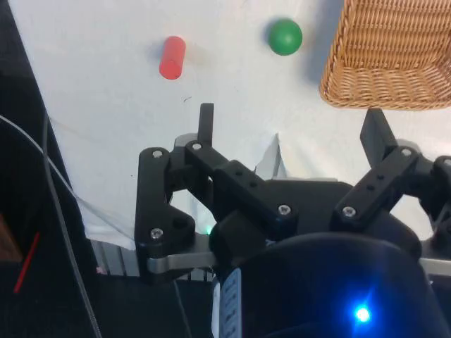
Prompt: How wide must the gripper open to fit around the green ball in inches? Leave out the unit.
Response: 1.6

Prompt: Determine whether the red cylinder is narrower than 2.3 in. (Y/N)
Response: Y

